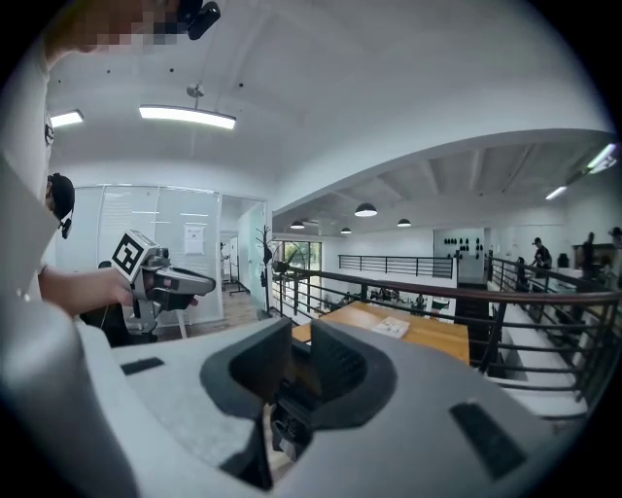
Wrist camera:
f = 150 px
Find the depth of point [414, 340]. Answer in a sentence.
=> The depth is 67 cm.
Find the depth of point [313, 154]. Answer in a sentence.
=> The depth is 209 cm.
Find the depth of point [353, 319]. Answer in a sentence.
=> The depth is 104 cm.
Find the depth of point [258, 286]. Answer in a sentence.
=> The depth is 337 cm.
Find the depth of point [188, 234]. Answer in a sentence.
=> The depth is 212 cm.
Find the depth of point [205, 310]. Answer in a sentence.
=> The depth is 228 cm.
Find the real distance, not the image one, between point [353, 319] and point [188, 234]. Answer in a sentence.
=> I'd say 273 cm.
